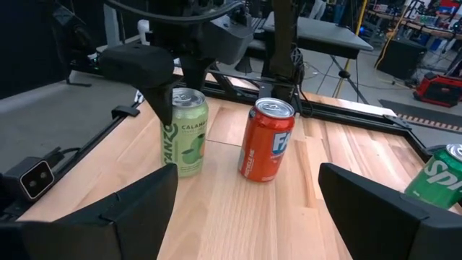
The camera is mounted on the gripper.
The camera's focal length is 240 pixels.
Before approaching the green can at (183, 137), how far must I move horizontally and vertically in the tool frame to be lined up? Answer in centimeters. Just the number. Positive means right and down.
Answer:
-7.0, 5.9
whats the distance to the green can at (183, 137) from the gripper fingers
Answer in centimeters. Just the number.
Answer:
20.7
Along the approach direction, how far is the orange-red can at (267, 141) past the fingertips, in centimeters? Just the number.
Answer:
19.6
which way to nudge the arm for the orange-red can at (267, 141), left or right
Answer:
right
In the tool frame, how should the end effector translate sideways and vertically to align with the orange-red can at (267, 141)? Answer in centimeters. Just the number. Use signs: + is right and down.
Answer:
4.0, 6.8
